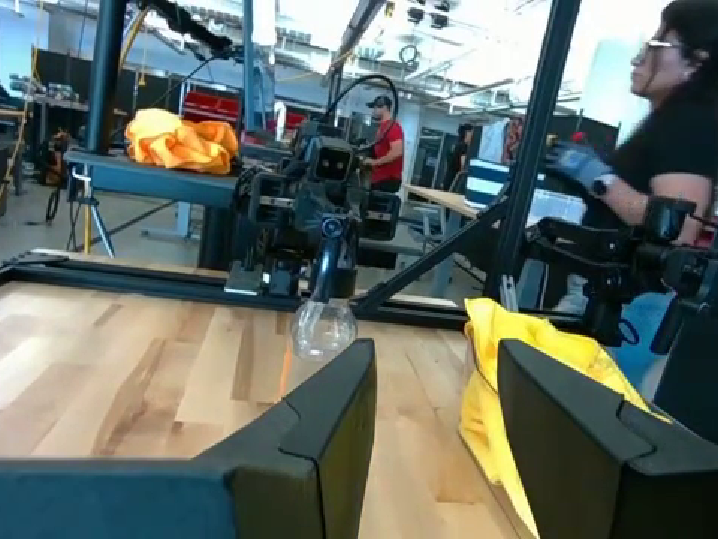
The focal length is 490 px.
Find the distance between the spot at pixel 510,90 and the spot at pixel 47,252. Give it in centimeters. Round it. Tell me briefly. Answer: Roughly 494 centimeters in a straight line.
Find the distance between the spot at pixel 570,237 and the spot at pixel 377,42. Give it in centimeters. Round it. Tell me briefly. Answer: Around 476 centimeters, point to point.
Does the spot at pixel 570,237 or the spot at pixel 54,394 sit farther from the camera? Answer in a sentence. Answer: That's the spot at pixel 570,237.
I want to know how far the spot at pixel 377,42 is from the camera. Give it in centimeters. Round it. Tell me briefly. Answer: Looks like 513 centimeters.
